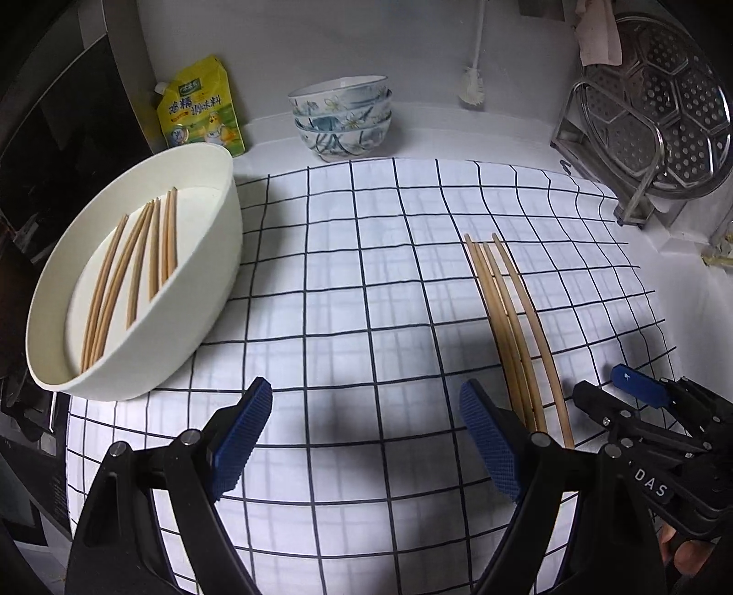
Seen from the camera, the spot at pixel (495, 169) lies at a depth of 0.27 meters.
As far as I can tell, the spot at pixel (345, 425) is 0.17 meters from the camera.
The camera sees the spot at pixel (472, 226) at a depth of 0.25 meters.
Along the camera's viewing axis, the spot at pixel (346, 160) is 0.30 meters out.
Relative to the camera, the spot at pixel (130, 313) sits at a depth of 0.18 meters.
Taking the spot at pixel (257, 481) as the reference, the spot at pixel (150, 237) is farther away by 0.09 meters.
